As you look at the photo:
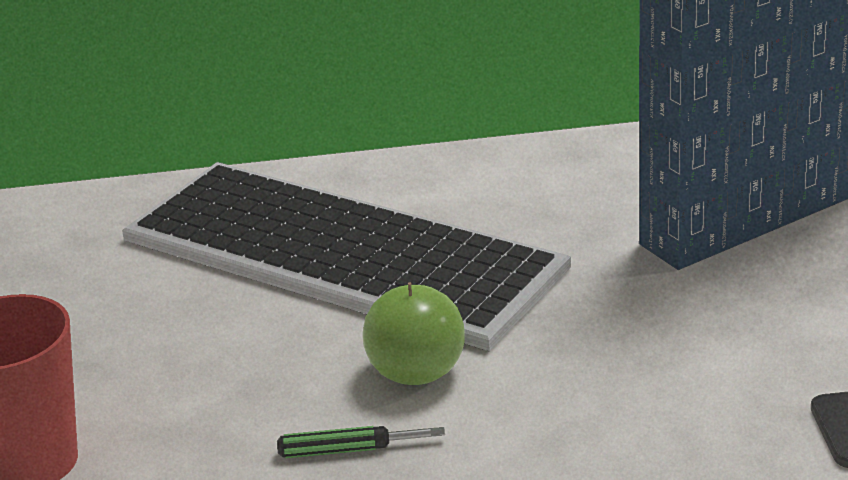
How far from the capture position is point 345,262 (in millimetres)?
1353

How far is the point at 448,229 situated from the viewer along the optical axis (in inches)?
54.60

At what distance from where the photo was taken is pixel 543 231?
4.617 ft

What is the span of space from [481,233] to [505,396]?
0.672 feet

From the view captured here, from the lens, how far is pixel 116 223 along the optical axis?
1464 millimetres

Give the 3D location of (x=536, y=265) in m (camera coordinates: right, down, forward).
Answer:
(0.088, 0.020, 1.332)

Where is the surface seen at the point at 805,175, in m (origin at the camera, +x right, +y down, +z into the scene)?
(0.310, -0.052, 1.377)

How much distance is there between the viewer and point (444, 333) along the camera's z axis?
3.940ft

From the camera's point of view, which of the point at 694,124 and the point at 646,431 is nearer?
the point at 646,431

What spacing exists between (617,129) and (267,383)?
46.9 cm

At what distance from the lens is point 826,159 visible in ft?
4.536

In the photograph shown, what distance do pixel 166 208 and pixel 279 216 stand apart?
0.102 m

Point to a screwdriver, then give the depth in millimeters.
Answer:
(346, 440), 1164 millimeters

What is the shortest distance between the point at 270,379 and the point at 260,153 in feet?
7.015

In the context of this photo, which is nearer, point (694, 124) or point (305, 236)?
point (694, 124)

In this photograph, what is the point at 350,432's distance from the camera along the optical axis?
116.6 cm

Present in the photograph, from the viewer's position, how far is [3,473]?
45.37 inches

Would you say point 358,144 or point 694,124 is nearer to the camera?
point 694,124
